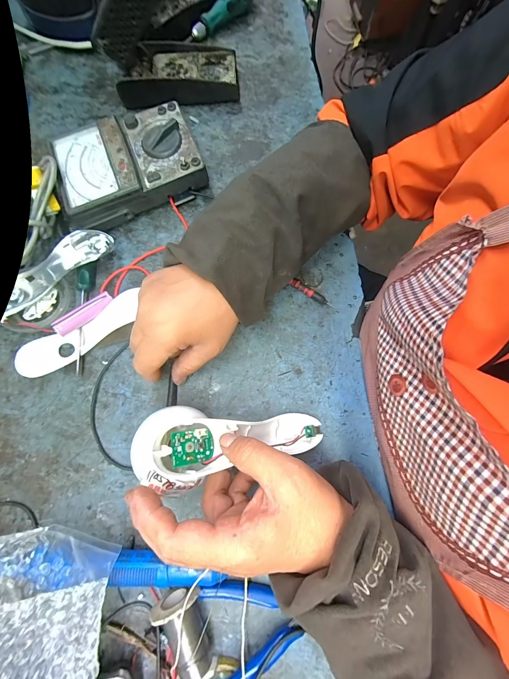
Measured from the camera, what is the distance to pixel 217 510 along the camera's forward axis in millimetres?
227

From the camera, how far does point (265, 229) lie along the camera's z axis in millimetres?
252

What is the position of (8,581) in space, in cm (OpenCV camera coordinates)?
(-21.3, 21.0, 24.8)

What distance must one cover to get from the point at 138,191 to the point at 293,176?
181mm

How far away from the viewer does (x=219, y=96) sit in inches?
15.58

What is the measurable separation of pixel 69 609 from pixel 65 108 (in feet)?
1.91

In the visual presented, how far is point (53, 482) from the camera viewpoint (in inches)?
11.74

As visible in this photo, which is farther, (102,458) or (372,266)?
(372,266)

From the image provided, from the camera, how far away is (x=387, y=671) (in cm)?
18.2

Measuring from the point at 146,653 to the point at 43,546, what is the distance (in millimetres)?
137

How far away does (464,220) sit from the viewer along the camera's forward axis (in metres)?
0.19

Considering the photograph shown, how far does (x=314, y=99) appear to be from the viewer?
1.320 ft

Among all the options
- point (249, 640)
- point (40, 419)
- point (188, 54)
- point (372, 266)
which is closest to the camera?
point (249, 640)

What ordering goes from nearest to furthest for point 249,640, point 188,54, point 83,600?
point 83,600, point 249,640, point 188,54

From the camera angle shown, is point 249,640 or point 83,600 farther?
point 249,640

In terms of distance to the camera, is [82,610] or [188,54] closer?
[82,610]

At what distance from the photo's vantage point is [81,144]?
13.44 inches

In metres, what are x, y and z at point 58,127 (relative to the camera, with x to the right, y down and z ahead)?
(-0.277, -0.298, 0.403)

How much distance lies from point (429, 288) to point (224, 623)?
34.9 cm

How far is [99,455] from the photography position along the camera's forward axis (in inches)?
11.95

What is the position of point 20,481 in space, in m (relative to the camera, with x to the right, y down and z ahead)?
(-0.244, 0.148, 0.298)

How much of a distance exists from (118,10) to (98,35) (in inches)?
1.48

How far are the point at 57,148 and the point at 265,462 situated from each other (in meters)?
0.42
